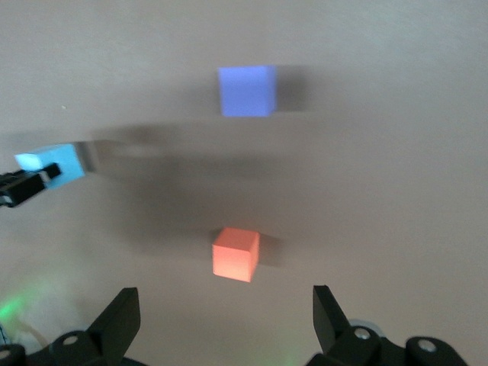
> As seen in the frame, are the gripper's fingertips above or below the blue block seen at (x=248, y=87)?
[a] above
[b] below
b
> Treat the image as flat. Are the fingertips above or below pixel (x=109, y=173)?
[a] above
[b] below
b
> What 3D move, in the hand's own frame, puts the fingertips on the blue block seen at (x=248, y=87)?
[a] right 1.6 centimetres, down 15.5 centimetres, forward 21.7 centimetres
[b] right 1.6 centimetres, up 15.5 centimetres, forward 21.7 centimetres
b
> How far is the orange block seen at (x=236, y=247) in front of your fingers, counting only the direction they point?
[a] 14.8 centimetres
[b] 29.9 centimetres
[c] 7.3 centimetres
b
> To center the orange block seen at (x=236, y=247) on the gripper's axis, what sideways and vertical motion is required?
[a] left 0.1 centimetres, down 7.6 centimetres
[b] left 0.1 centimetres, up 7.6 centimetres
a
